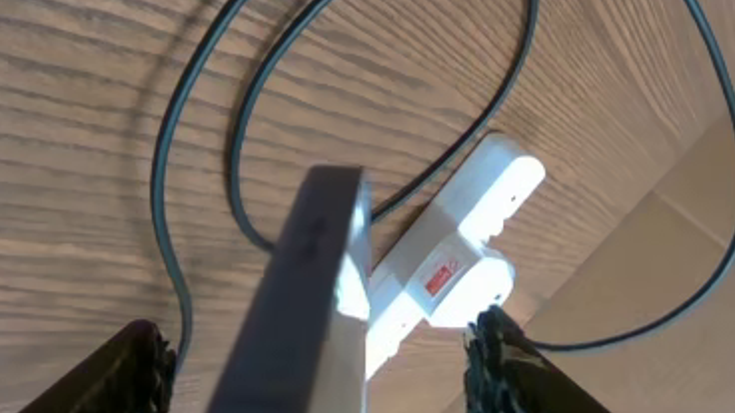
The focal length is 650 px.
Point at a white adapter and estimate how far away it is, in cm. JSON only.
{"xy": [440, 276], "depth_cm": 35.8}
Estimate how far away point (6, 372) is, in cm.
25.7
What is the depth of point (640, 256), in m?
0.68
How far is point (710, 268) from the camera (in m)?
0.65
